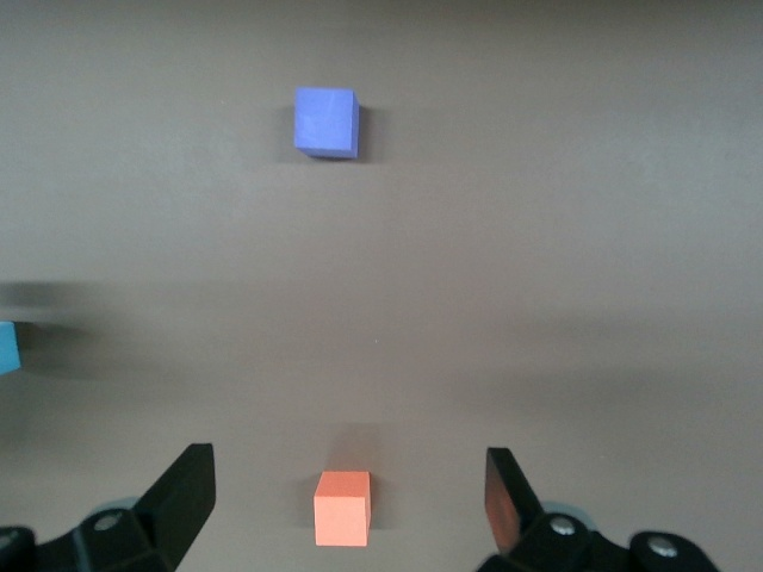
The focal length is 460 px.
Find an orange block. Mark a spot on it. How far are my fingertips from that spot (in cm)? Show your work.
Where the fingertips would meet: pixel (354, 455), depth ≈ 16.4 cm
Orange block: pixel (342, 509), depth ≈ 53.7 cm
Forward = object depth - fingertip depth = 53.7 - 16.4 = 37.3 cm
Right of the fingertips ≈ -3.8 cm
Down from the fingertips ≈ 19.9 cm
Distance = √(forward² + right² + down²) = √(37.3² + (-3.8)² + 19.9²) = 42.4 cm
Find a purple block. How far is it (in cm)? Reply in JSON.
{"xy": [326, 122], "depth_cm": 46.9}
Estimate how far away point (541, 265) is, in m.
0.54
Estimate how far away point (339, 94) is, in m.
0.47
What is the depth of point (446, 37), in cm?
50.9
